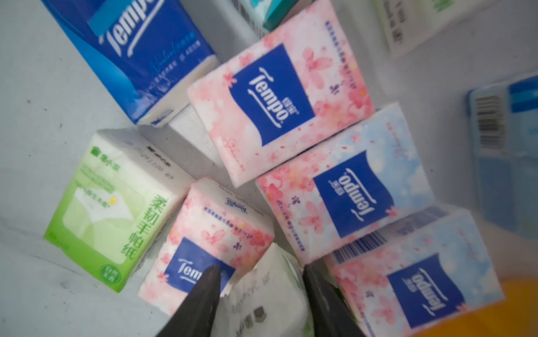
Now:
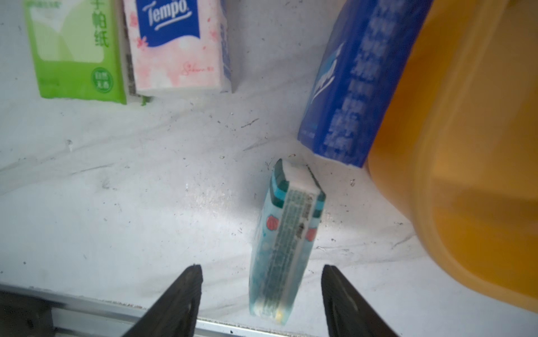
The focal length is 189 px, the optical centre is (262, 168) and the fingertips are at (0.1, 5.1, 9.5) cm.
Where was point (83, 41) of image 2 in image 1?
[111, 243]
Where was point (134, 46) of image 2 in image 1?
[155, 274]
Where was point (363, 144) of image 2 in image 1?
out of view
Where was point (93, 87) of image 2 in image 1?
[98, 273]
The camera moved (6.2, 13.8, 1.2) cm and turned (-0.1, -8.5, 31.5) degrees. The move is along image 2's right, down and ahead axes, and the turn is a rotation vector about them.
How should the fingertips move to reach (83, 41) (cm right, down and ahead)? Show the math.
In image 1: (111, 243)
Lens distortion: small
Without the rotation = (111, 243) rotated by (0.1, 8.5, -31.5) degrees = (205, 292)
Disparity in y = 292 - 41 = 251 px
Pixels from centre = 292 - 168 = 124 px
Depth = (focal length * move down - pixels from centre * move ahead) / disparity = (189 * 13.8 - 124 * 1.2) / 251 = (2608.2 - 148.8) / 251 = 2459.4 / 251 = 9.8 cm
Right of the camera: about -9.3 cm
Down from the camera: about -6.1 cm
Offset = (right, down, depth) - fingertips = (-9.3, -6.1, 9.8) - (0.1, 5.1, 9.5) = (-9.4, -11.2, 0.3) cm
Would closing now pinch that exact spot? no
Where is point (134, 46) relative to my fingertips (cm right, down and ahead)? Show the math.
In image 1: (155, 274)
Lens distortion: small
Without the rotation = (155, 274) rotated by (0.1, 8.5, -31.5) degrees = (254, 300)
Disparity in y = 300 - 46 = 254 px
Pixels from centre = 300 - 168 = 132 px
Depth = (focal length * move down - pixels from centre * move ahead) / disparity = (189 * 13.8 - 132 * 1.2) / 254 = (2608.2 - 158.4) / 254 = 2449.8 / 254 = 9.6 cm
Right of the camera: about -6.5 cm
Down from the camera: about -5.8 cm
Offset = (right, down, depth) - fingertips = (-6.5, -5.8, 9.6) - (0.1, 5.1, 9.5) = (-6.6, -10.9, 0.1) cm
Would closing now pinch that exact spot? no
